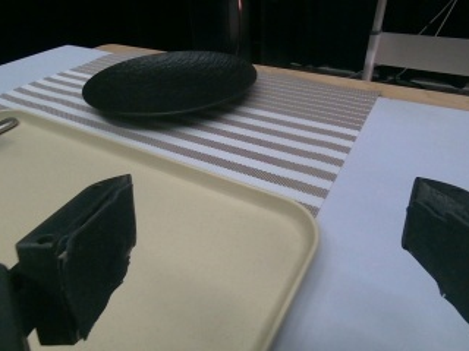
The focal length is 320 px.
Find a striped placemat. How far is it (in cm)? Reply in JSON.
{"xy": [273, 141], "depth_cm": 30.6}
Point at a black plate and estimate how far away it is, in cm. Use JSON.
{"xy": [178, 82], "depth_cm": 41.1}
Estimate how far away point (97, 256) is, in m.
0.070
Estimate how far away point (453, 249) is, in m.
0.071
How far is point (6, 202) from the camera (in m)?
0.244
